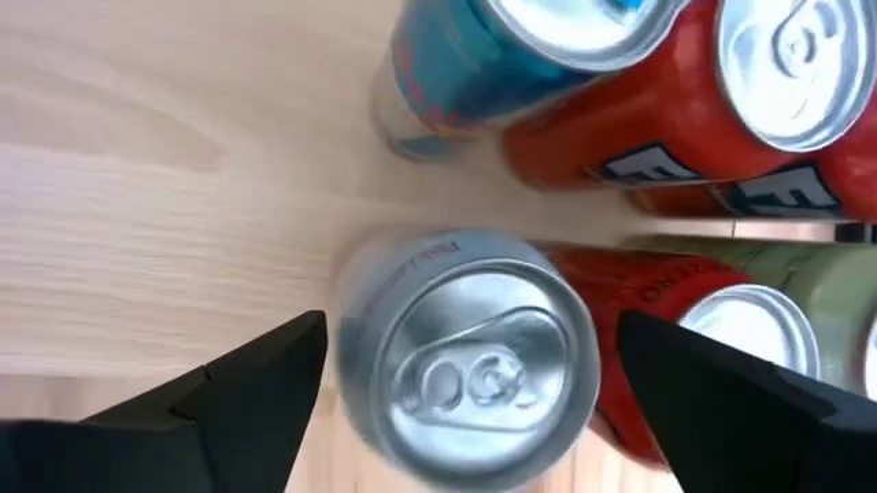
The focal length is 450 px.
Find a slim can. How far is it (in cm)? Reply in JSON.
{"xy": [470, 355], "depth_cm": 10.1}
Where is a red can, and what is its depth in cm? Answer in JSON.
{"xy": [726, 107], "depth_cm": 11.3}
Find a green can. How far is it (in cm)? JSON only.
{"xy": [824, 273], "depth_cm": 13.9}
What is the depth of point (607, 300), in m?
0.129
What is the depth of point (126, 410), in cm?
6.0
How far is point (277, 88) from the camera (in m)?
0.198
